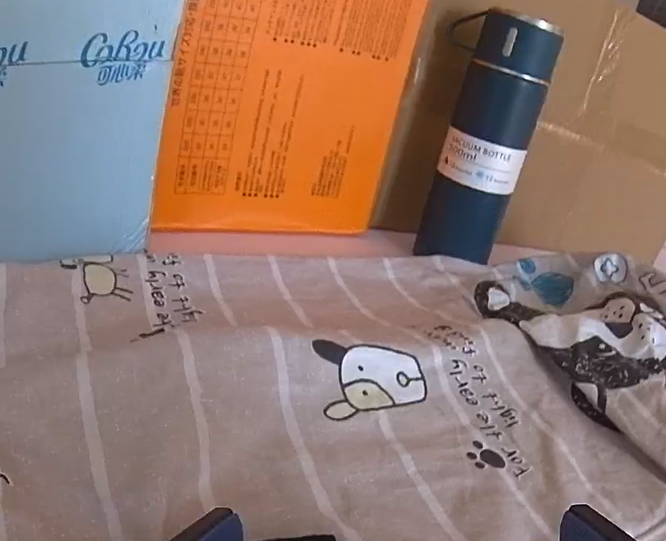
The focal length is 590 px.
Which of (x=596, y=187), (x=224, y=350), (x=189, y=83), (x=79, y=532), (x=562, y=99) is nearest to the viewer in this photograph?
(x=79, y=532)

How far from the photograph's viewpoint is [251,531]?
0.207 metres

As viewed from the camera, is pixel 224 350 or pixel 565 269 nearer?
pixel 224 350

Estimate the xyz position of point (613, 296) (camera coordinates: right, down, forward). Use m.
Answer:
(0.230, 0.016, 0.454)

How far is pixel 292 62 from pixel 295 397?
0.271 meters

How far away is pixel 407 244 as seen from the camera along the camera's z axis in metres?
0.530

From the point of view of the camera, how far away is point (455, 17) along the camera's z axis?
46.4 centimetres

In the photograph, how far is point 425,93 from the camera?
1.604 feet

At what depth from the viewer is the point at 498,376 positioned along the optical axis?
343 millimetres

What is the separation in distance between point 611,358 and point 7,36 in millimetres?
412

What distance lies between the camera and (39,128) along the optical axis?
1.011ft

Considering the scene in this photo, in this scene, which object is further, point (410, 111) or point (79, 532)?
point (410, 111)

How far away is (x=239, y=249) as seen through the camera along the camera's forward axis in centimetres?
46.1

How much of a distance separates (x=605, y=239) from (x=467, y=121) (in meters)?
0.292

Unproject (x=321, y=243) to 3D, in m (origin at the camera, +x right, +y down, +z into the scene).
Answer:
(-0.010, -0.023, 0.500)

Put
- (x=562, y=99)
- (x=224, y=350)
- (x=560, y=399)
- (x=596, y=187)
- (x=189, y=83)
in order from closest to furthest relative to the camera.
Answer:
(x=224, y=350) < (x=560, y=399) < (x=189, y=83) < (x=562, y=99) < (x=596, y=187)

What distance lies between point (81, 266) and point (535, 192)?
440 millimetres

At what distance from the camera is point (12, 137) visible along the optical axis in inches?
11.73

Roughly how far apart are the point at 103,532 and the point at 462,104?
39.7 centimetres

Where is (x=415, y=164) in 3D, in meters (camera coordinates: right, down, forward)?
(0.071, -0.095, 0.519)

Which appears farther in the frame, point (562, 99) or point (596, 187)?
point (596, 187)

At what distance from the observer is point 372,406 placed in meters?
0.290

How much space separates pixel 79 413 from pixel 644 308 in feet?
1.317
